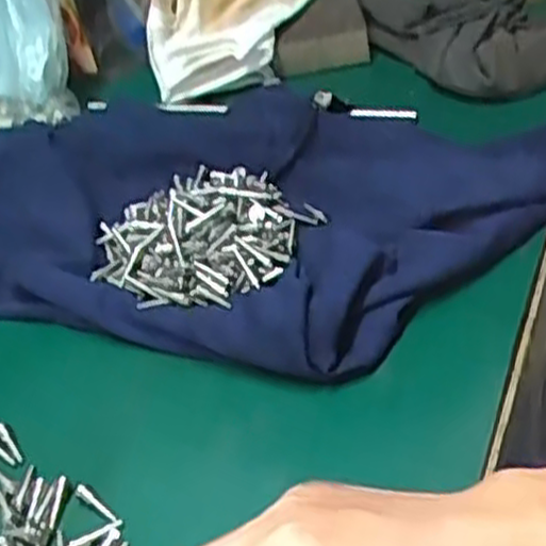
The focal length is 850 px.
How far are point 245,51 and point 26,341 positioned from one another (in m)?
0.26

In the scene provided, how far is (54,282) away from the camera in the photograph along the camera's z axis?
448 mm

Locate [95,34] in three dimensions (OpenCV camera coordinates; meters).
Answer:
(-0.130, -0.175, 0.647)

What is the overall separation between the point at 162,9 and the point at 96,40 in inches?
2.18

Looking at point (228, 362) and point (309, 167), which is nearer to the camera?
point (228, 362)

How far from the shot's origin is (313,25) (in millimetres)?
604

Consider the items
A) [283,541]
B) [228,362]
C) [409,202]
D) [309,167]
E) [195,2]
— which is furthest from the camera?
[195,2]

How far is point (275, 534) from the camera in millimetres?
248

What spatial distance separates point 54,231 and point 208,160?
108 mm

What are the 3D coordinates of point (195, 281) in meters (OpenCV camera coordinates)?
(-0.039, 0.004, 0.435)

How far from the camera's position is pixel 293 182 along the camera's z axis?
492 mm

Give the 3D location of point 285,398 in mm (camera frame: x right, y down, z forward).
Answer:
(6, 58, 392)

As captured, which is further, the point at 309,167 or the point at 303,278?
the point at 309,167

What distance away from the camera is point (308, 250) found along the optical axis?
43.7cm

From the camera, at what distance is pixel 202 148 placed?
0.53 metres

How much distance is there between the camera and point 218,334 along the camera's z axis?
1.345ft

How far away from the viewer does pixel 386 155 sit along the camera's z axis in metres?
0.49

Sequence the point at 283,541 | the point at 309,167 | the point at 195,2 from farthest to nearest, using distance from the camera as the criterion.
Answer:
the point at 195,2 → the point at 309,167 → the point at 283,541

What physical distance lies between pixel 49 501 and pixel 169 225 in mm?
159

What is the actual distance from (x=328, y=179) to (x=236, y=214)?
0.06 meters

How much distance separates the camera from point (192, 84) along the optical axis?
1.963 feet

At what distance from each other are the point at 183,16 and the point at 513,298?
37.0 centimetres
